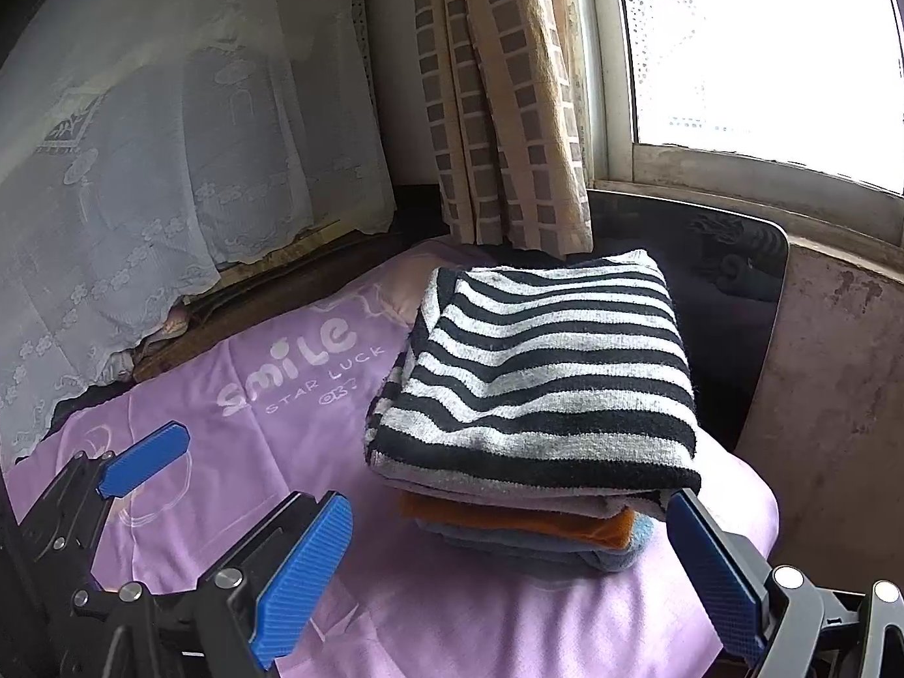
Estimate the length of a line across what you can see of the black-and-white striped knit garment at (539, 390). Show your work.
Real size ≈ 20.0 cm
Edges: (372, 402), (690, 381)
Size in pixels = √((690 - 372)² + (402 - 381)²) = 319 px
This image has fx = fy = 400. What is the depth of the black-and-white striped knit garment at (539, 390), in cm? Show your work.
Depth = focal length · real size / size in pixels = 400 · 20.0 / 319 = 25.1 cm
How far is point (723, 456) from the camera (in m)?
0.356
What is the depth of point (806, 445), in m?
0.487
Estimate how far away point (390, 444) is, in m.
0.205
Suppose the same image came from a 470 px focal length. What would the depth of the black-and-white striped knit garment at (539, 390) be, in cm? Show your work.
Depth = focal length · real size / size in pixels = 470 · 20.0 / 319 = 29.5 cm
